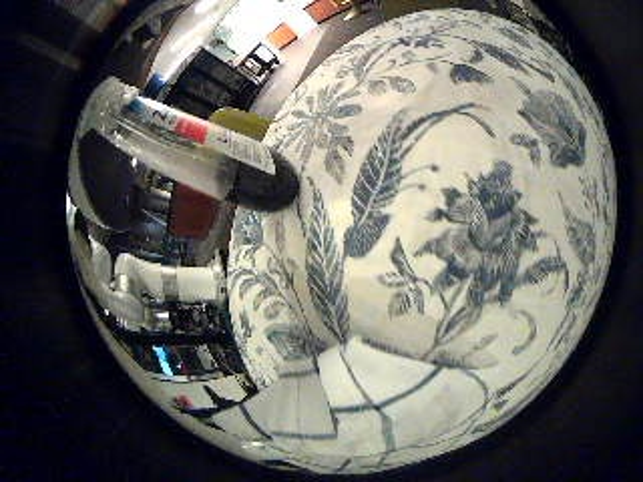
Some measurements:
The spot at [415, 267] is 0 mm above the tabletop.
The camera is 94 mm above the tabletop.
